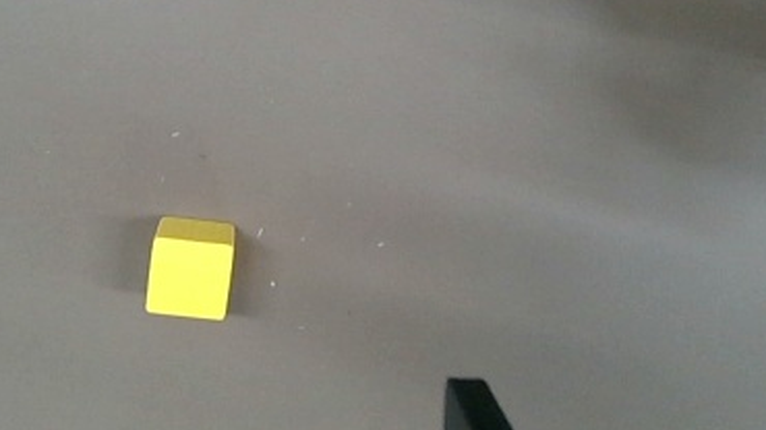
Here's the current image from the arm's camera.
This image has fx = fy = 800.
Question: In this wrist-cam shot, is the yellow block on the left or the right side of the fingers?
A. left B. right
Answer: A. left

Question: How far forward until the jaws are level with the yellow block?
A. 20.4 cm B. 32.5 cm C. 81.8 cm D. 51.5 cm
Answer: B. 32.5 cm

